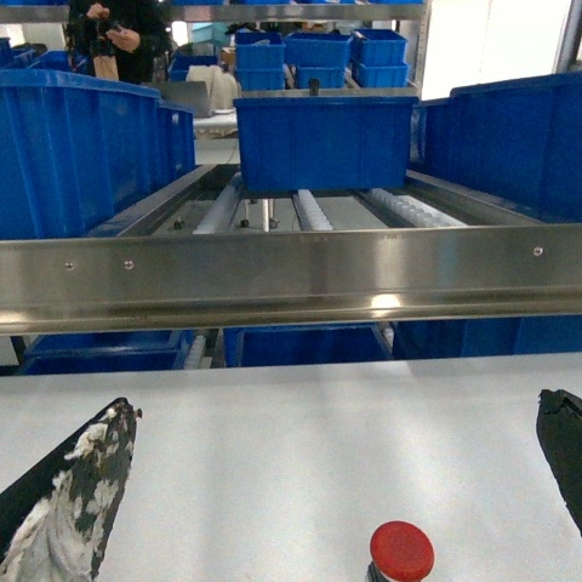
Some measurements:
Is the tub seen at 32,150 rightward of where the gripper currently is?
No
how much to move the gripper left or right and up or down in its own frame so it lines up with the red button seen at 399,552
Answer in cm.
Right: 5.1 cm, down: 20.2 cm
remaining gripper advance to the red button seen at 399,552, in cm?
Approx. 9.8 cm
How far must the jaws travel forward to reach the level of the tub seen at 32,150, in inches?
Approx. 14.8 in
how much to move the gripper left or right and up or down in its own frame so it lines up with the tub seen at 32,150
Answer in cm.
Left: 24.6 cm, down: 3.4 cm
